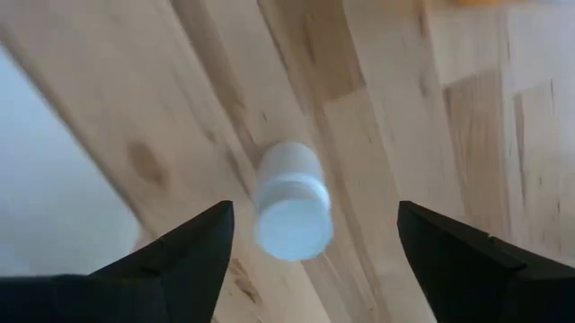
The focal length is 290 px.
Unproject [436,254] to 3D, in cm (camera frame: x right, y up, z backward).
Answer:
(4.1, -2.6, -8.3)

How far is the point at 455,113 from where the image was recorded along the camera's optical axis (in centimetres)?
19.2

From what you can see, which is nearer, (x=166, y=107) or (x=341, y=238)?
(x=166, y=107)

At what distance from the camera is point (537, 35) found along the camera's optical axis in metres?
0.175

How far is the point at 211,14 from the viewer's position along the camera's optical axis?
16.2 centimetres

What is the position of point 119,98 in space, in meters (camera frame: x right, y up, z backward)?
(-0.106, 0.040, -0.177)

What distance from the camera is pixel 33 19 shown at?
0.158 m

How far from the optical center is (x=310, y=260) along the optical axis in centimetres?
23.4

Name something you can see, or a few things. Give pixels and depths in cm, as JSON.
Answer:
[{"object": "all-white pill bottle", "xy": [289, 202], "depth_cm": 13.0}]

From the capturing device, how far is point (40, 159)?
0.593 ft

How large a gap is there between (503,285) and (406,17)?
156 mm

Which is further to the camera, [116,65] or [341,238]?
[341,238]

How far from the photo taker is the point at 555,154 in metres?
0.208

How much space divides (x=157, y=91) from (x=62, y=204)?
0.103m

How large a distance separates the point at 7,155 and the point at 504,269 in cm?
24.8

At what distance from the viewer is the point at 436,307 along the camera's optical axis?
84mm

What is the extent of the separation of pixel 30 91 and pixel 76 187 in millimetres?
65

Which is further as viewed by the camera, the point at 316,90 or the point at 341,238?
the point at 341,238
